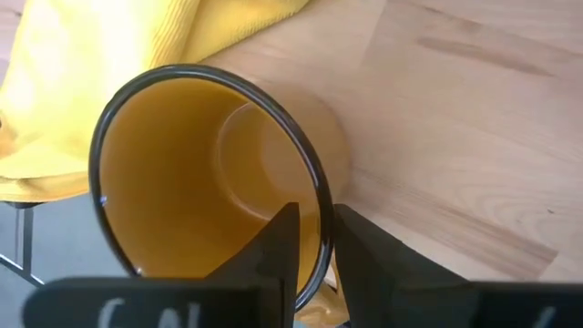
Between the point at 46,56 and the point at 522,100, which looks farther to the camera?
the point at 46,56

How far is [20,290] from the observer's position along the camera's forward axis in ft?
5.670

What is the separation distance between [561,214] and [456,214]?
50mm

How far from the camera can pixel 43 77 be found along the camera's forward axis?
0.250 meters

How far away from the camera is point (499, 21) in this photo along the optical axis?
0.144 meters

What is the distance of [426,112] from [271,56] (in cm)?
9.9

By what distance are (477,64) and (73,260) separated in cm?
189.2

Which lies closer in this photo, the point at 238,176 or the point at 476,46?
the point at 476,46

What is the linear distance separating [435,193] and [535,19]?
0.322 feet

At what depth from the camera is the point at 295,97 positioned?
0.617 ft

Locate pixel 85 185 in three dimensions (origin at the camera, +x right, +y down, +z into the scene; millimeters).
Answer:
(-153, 16, 217)

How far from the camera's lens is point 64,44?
236 mm

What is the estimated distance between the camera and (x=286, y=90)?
0.189 m

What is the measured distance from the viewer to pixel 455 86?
158mm

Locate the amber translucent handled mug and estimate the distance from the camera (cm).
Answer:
(210, 173), 17.9 cm

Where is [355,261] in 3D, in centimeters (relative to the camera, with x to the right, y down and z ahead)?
(1.9, 2.9, 8.8)

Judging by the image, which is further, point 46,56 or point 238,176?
point 46,56

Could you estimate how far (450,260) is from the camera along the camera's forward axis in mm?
181
